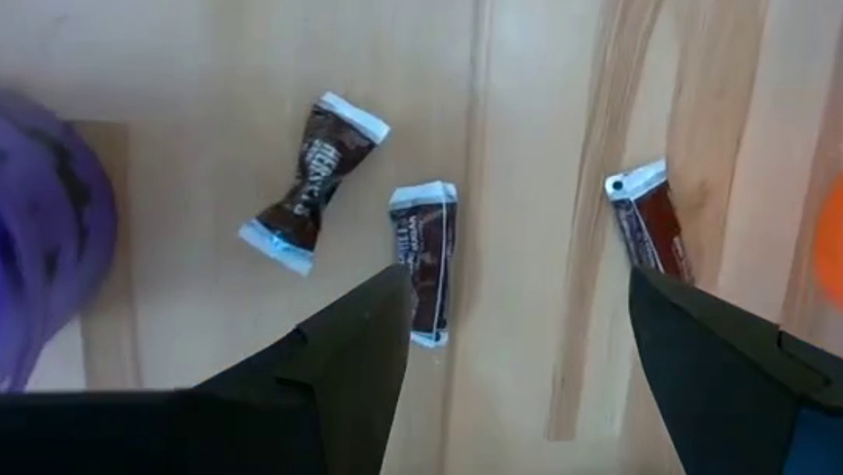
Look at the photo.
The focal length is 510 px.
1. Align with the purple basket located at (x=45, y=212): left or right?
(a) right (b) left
(b)
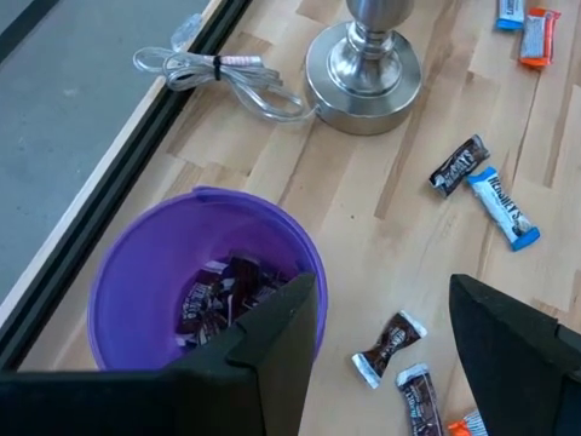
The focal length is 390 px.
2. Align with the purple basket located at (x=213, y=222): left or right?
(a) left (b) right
(a)
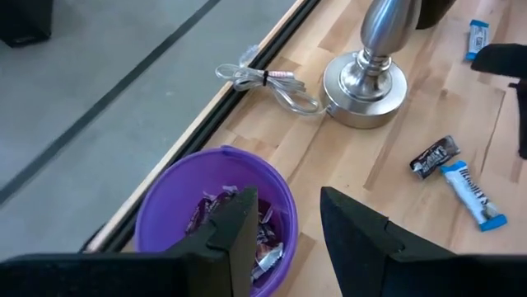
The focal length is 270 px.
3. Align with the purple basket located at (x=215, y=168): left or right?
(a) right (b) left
(b)
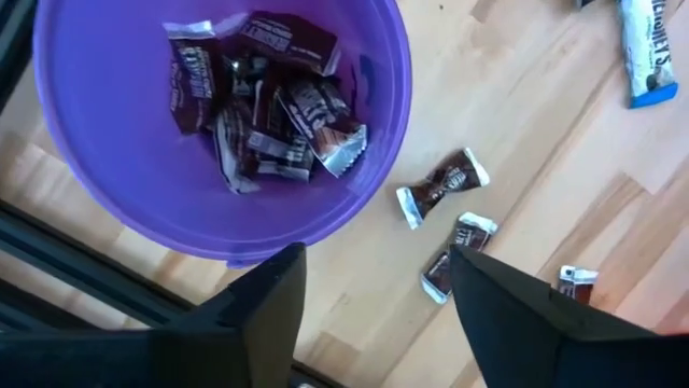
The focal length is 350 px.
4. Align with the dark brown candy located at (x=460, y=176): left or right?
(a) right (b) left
(a)
